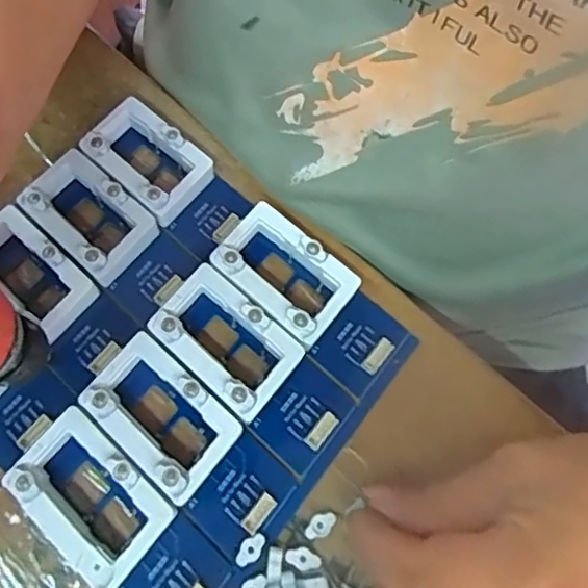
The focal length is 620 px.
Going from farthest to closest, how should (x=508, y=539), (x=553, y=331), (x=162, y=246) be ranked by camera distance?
(x=553, y=331)
(x=162, y=246)
(x=508, y=539)

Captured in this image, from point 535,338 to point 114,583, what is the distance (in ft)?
0.973

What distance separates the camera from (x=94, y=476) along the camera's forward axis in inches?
10.95

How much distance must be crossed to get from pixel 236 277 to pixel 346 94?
3.82 inches

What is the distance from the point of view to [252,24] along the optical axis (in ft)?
0.915

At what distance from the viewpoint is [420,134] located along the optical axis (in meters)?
0.259

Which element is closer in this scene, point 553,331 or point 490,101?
point 490,101

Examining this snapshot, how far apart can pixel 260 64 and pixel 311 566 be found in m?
0.216

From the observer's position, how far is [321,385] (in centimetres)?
29.6

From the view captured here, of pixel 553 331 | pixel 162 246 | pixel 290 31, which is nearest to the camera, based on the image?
pixel 290 31

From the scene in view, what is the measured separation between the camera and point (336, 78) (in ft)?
0.882

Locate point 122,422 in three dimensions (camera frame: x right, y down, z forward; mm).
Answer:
(-73, 51, 269)

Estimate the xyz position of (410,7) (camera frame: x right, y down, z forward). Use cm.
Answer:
(4.8, -11.7, 23.8)

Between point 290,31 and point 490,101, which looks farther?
point 290,31

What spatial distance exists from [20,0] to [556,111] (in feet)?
0.673

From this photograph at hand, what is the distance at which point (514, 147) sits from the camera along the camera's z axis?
23.1 centimetres

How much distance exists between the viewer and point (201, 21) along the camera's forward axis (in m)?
0.313

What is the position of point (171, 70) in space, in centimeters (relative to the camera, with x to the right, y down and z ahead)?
(-7.2, -13.2, 34.0)

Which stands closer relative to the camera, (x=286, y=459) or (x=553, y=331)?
(x=286, y=459)

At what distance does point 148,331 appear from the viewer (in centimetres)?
27.7

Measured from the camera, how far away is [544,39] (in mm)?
207

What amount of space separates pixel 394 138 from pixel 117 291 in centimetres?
14.8

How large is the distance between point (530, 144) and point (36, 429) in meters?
0.228
